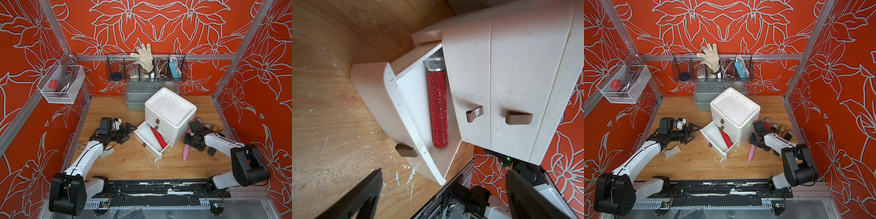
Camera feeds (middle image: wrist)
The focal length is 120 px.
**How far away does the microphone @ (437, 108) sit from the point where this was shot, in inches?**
11

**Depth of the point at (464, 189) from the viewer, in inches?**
21

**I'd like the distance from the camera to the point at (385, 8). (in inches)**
7

